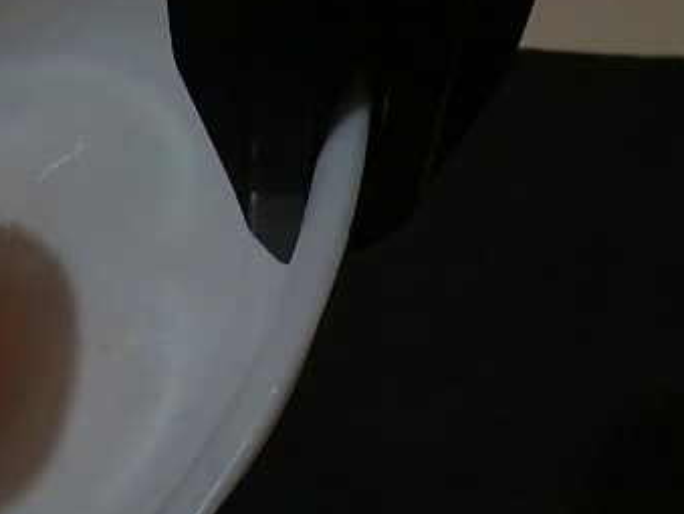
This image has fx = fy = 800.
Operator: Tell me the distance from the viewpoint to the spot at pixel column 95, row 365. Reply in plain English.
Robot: About 13.0 centimetres.
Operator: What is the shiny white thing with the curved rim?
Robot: A bowl or plate
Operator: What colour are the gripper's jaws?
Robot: Black
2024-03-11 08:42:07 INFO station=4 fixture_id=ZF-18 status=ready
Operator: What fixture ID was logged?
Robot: The logged fixture ID is ZF-18.
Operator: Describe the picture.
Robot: A black gripper holds the rim of a white dish with a blurry reddish-brown shape at the left, beside a dark surface.
